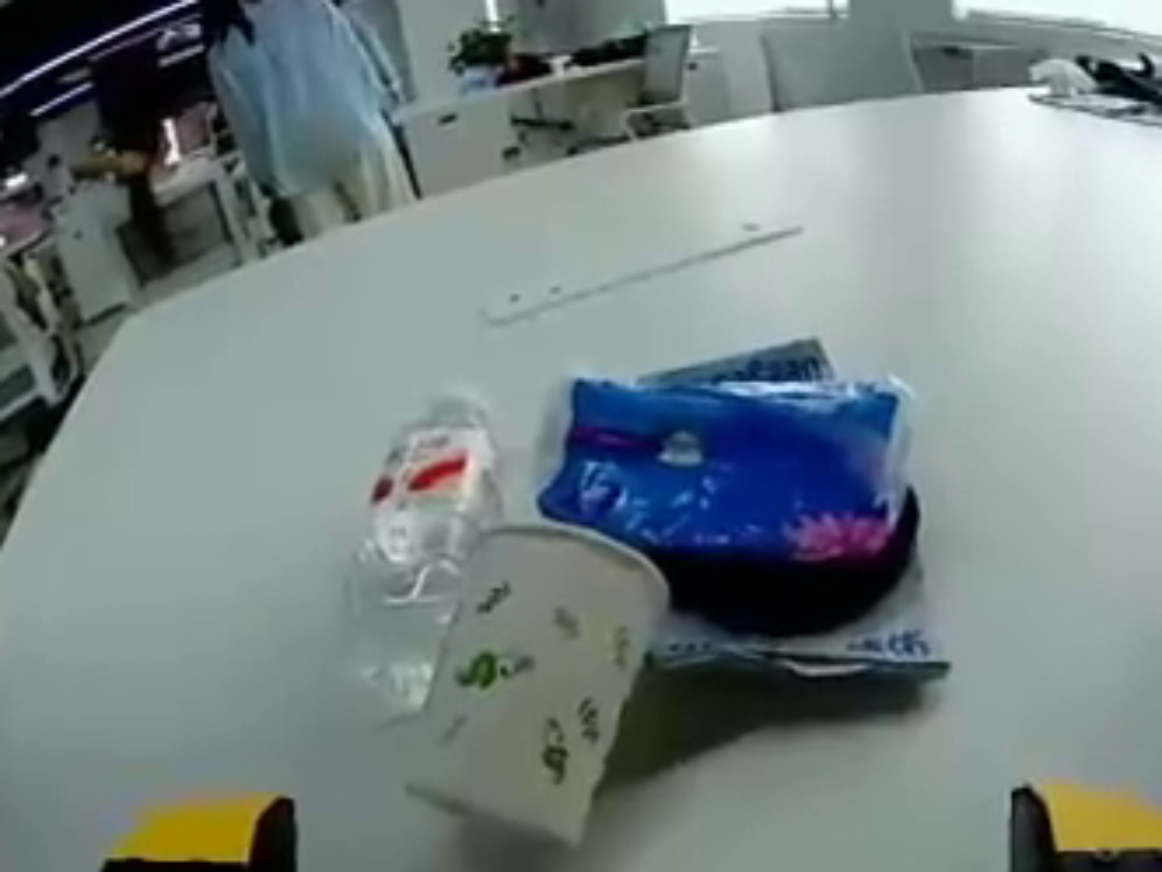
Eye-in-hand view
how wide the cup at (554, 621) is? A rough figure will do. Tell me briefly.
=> roughly 5 cm
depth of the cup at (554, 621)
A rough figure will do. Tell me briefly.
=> Around 19 cm.
